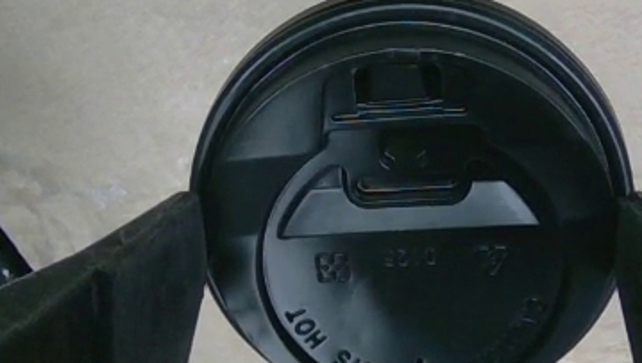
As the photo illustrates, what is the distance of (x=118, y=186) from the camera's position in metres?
0.288

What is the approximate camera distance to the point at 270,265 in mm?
150

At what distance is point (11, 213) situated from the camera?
11.75 inches

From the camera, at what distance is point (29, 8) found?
10.53 inches

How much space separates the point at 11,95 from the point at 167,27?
6.2 centimetres

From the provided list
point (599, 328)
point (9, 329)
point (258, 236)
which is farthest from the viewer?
point (599, 328)

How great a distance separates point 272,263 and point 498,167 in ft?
0.150

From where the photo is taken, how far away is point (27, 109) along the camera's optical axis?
0.923 ft

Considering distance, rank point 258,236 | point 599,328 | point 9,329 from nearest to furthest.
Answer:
point 9,329, point 258,236, point 599,328

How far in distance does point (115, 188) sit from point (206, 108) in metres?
0.047

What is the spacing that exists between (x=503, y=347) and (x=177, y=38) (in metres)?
0.162

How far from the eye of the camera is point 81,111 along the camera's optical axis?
0.915ft

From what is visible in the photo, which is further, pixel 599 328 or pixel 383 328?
pixel 599 328

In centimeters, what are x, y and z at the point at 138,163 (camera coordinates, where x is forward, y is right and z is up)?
(28.3, -6.3, 0.7)

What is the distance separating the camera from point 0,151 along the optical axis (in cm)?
28.9

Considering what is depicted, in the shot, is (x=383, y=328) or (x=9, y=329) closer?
(x=9, y=329)

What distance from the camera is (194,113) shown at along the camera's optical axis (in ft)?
0.896

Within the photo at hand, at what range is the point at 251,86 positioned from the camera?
0.143m

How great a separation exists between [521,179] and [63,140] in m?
0.193

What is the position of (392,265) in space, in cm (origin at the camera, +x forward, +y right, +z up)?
(14.6, 1.4, -1.5)

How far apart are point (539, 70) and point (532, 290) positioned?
4.2 cm

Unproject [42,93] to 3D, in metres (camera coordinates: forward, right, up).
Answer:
(0.279, -0.095, 0.031)

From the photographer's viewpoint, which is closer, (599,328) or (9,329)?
(9,329)
